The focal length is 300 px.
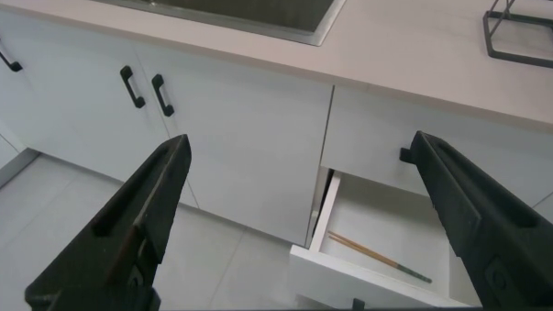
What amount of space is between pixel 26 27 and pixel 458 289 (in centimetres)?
93.0

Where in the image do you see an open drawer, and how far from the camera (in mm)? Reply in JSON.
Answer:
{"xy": [350, 227], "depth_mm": 647}

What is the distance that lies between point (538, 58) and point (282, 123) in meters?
0.392

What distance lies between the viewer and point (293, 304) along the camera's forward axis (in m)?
0.806

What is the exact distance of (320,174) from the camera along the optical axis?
0.571m

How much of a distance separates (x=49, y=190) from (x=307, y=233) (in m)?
0.902

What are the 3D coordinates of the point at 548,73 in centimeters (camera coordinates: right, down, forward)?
(39.0, -11.7, 41.4)

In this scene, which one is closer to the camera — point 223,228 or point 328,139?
point 328,139

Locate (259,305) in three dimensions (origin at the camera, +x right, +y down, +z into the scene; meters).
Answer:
(-0.048, 0.410, 0.810)

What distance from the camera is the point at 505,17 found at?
524 millimetres

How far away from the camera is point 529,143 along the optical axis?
36.8cm

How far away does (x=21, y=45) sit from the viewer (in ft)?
1.911

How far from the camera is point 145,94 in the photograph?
1.834 feet

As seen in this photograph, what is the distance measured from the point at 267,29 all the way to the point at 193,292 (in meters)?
0.715

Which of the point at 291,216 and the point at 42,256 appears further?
the point at 42,256

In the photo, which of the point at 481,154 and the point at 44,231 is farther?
the point at 44,231

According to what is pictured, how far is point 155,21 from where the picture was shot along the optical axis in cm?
46.1

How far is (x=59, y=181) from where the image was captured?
1042 millimetres
